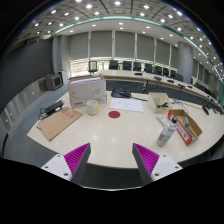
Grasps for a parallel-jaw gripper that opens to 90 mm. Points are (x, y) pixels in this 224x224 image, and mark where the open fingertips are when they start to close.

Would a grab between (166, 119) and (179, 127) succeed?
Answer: Yes

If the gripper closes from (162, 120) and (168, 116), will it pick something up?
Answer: No

